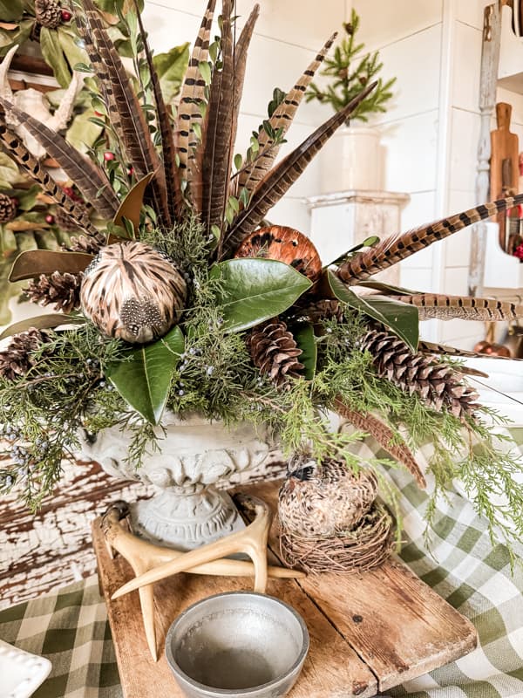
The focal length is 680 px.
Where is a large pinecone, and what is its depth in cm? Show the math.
Location: (420, 374)
Opposite edges: (363, 338), (475, 410)
Span in the image = √((475 - 363)² + (410 - 338)²) = 133 px
Actual span ≈ 11.8 cm
Depth = focal length · actual span / span in the image = 680 · 11.8 / 133 = 60.3 cm
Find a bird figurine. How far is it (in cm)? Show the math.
Location: (323, 497)
Opposite edges: (278, 503), (376, 490)
Span in the image = √((376 - 278)² + (503 - 490)²) = 99 px
Actual span ≈ 10.7 cm
Depth = focal length · actual span / span in the image = 680 · 10.7 / 99 = 73.5 cm
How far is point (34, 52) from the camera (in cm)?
104.9
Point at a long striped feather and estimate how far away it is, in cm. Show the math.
Location: (286, 176)
Opposite edges: (221, 255), (375, 82)
Span in the image = √((375 - 221)² + (255 - 82)²) = 232 px
Actual span ≈ 23.4 cm
Depth = focal length · actual span / span in the image = 680 · 23.4 / 232 = 68.6 cm
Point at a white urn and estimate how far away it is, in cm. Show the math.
Location: (184, 477)
Opposite edges: (83, 456), (275, 451)
Span in the image = √((275 - 83)² + (456 - 451)²) = 192 px
Actual span ≈ 19.9 cm
Depth = focal length · actual span / span in the image = 680 · 19.9 / 192 = 70.5 cm
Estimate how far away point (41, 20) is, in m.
1.03
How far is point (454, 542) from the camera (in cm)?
90.6
